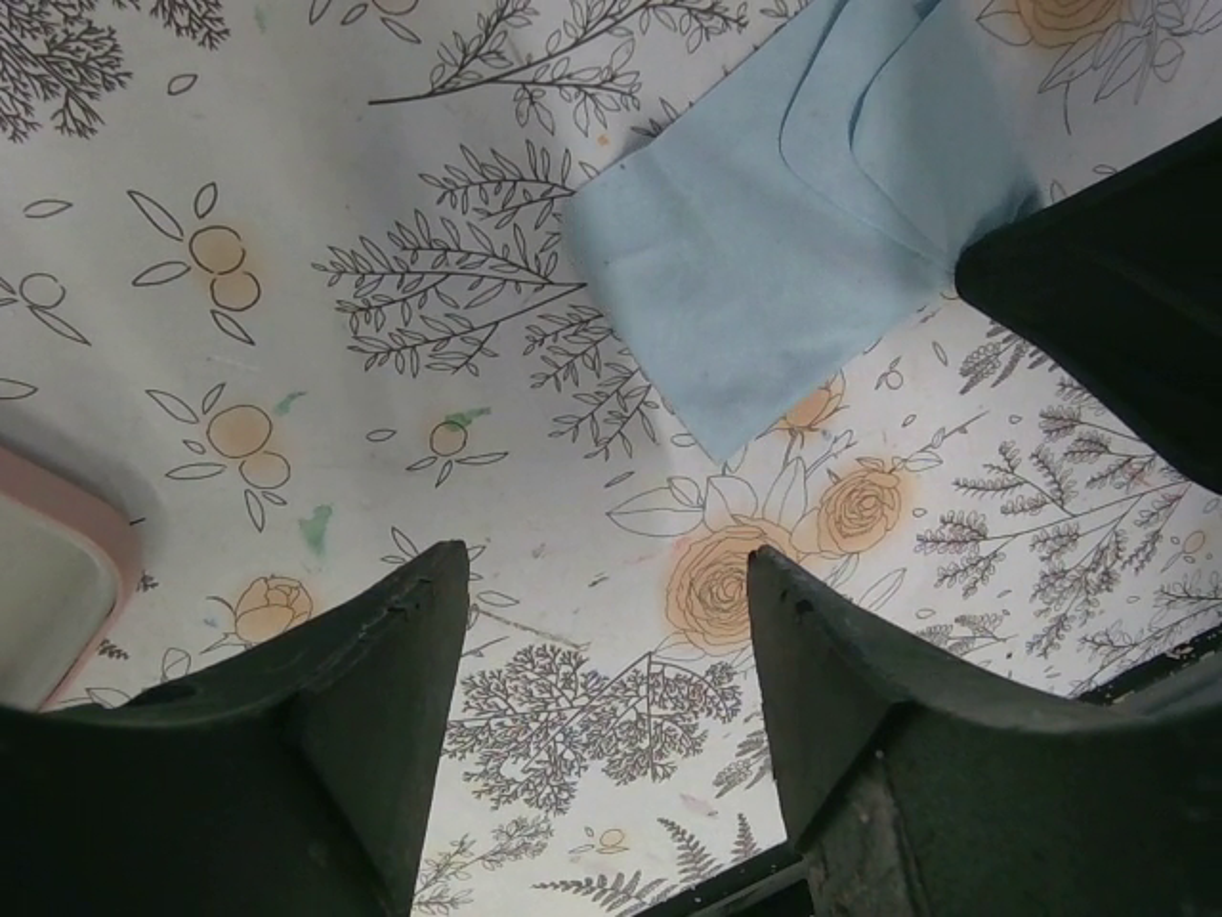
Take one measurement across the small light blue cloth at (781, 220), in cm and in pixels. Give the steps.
Real span ≈ 10.4 cm
Endpoints: (626, 342), (981, 64)
Span in pixels = √((981 - 626)² + (342 - 64)²) = 451 px
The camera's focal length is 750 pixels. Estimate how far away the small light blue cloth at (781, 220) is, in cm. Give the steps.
Distance from the camera = focal length · real span / span in pixels = 750 · 10.4 / 451 = 17.3 cm
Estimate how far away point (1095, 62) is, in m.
0.177
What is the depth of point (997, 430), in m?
0.211
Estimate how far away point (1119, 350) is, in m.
0.148
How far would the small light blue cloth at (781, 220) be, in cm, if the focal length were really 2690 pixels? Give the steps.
Distance from the camera = focal length · real span / span in pixels = 2690 · 10.4 / 451 = 62.0 cm
